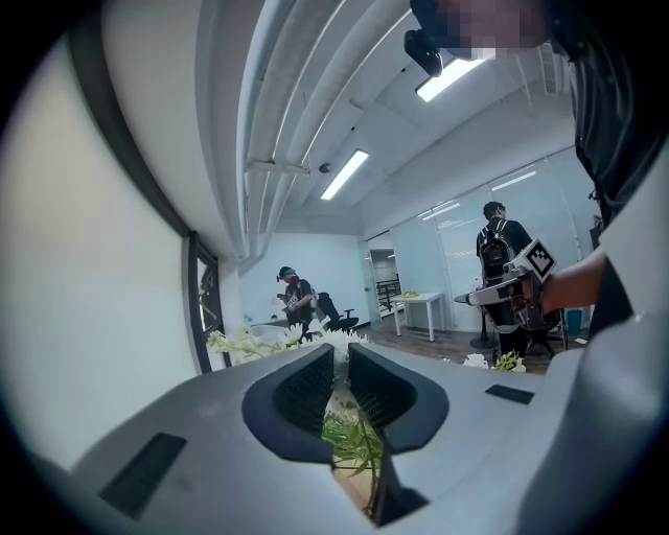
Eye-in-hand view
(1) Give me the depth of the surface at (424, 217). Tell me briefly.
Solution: Roughly 2.75 m.
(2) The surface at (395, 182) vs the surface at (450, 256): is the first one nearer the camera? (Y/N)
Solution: N
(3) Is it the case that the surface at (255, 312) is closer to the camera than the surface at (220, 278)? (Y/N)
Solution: N
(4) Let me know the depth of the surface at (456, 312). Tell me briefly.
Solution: About 2.35 m from the camera.
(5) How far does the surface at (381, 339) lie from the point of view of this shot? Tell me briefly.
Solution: 2.79 m, roughly.
